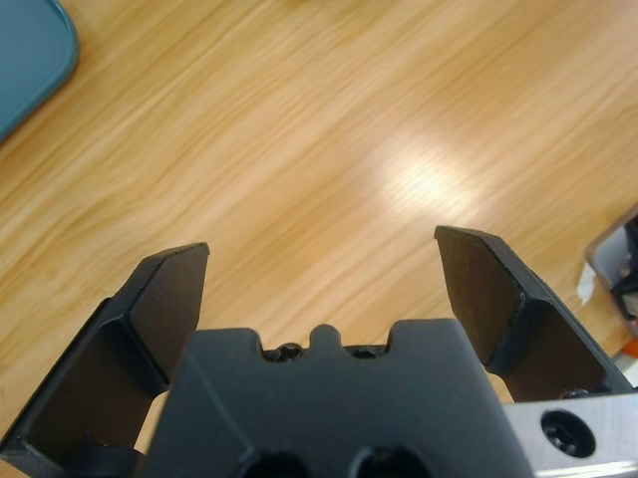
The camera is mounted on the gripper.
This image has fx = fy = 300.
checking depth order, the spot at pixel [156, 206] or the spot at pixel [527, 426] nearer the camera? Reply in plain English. The spot at pixel [527, 426] sits closer.
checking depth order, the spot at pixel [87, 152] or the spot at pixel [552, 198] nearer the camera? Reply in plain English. The spot at pixel [87, 152] sits closer.
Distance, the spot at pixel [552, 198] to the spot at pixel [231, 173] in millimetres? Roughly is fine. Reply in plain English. 265 mm
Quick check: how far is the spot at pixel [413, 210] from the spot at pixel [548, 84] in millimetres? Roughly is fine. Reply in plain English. Straight line: 148 mm.
